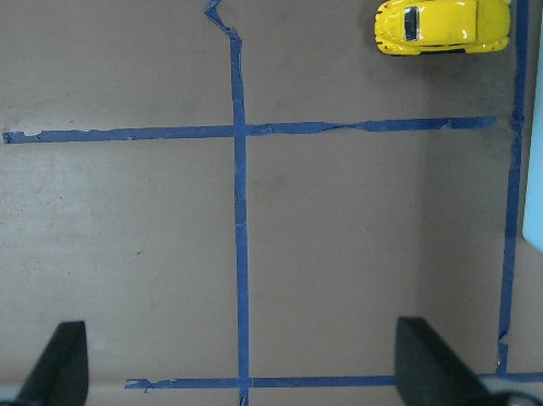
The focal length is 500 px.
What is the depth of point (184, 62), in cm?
43.4
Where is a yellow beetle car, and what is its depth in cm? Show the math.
Pixel: (414, 25)
Endpoints: (375, 25), (510, 21)
Apparent span = √((510 - 375)² + (25 - 21)²) = 135 px
Actual span ≈ 10.5 cm
Depth = focal length × actual span / apparent span = 500 × 10.5 / 135 = 38.9 cm
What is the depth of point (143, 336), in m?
0.475
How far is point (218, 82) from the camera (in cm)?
43.6
